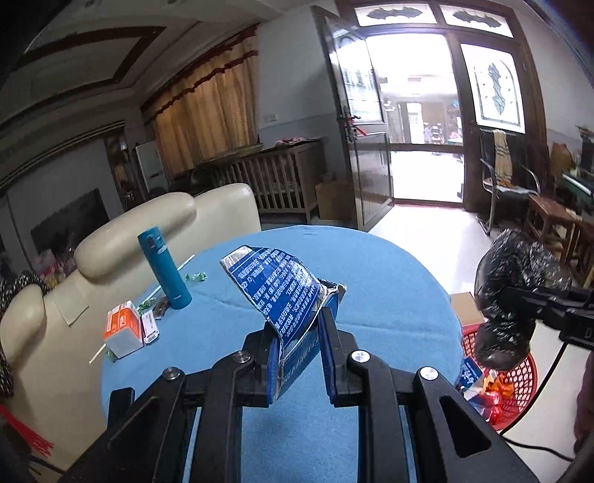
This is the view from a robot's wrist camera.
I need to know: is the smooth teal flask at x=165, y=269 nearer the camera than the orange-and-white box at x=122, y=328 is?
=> no
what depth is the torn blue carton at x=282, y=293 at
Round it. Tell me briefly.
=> 10 centimetres.
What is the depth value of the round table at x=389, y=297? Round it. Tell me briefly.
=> 42 centimetres.
